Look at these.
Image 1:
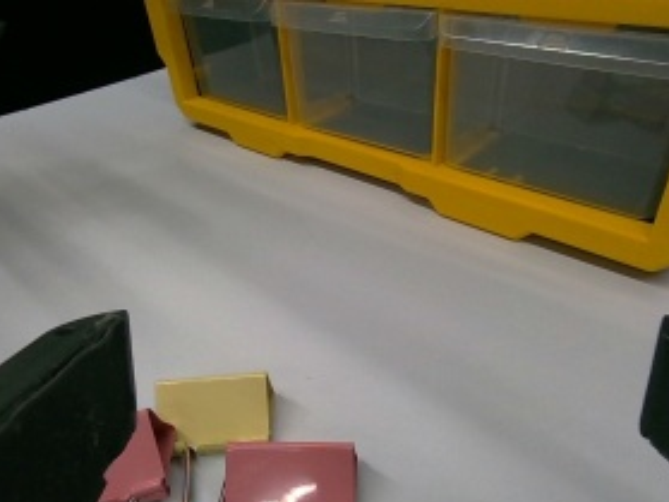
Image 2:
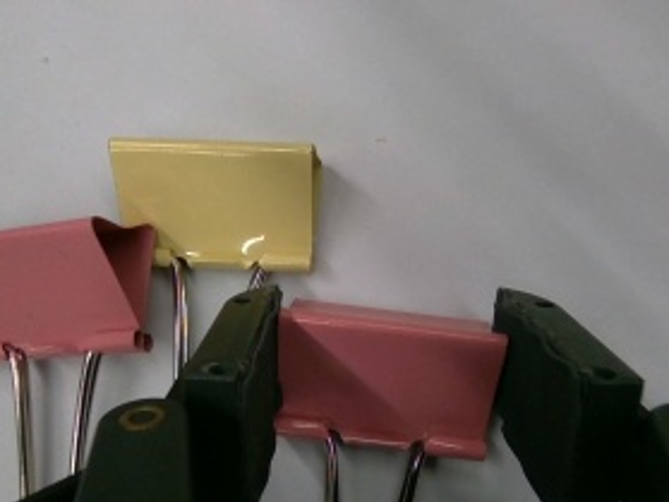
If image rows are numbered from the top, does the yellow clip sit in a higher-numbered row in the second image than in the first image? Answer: no
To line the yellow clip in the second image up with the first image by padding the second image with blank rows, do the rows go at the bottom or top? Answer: top
